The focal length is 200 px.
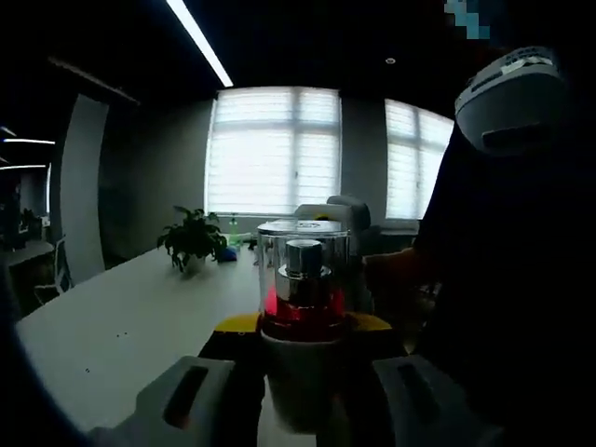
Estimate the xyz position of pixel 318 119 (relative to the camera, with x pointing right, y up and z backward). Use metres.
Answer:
(0.228, 1.373, -2.346)

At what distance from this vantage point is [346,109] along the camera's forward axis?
2.292m

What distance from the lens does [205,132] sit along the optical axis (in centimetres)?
227.3

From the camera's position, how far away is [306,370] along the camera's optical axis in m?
0.072

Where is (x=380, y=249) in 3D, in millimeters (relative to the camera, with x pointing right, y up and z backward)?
(860, -281, -2021)

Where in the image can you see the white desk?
(112, 326)

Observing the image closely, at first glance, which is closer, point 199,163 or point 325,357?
point 325,357

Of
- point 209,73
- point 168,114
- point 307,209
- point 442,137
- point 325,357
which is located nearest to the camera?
point 325,357

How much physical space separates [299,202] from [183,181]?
1.641 meters

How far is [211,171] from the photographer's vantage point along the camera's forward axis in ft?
7.828

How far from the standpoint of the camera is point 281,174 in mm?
2437

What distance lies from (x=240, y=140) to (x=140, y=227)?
2.093 m

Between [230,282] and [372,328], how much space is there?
93.7 cm

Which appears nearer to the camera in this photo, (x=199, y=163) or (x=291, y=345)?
(x=291, y=345)

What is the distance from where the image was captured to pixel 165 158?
2260mm

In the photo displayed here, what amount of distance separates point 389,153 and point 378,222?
971 mm

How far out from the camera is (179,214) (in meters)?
2.383

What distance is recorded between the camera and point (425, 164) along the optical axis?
95.44 inches
